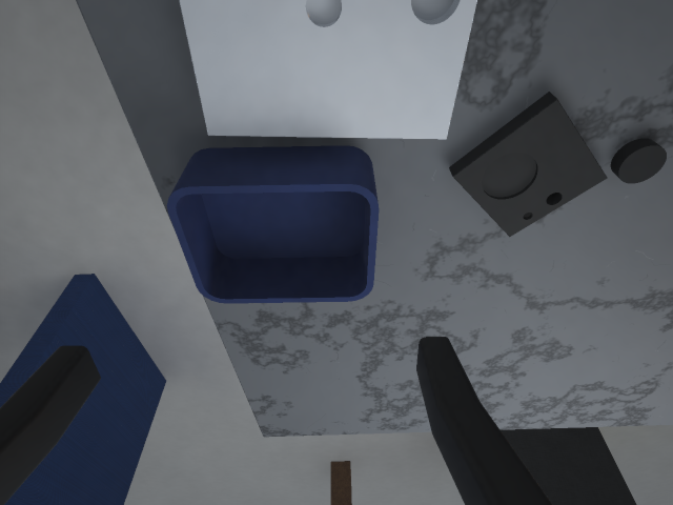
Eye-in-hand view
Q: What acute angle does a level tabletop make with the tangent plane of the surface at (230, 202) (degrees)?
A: ~0°
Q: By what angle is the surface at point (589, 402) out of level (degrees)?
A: ~0°
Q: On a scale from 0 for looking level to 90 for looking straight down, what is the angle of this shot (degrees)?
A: ~48°
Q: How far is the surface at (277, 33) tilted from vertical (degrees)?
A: ~90°
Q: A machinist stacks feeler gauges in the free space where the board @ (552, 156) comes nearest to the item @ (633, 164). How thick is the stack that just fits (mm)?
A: ~8 millimeters
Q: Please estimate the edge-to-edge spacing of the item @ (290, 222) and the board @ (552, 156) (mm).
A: ~59 millimeters
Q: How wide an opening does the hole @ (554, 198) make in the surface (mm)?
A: ~12 millimeters
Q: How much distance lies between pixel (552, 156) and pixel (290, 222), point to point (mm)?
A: ~207 millimeters
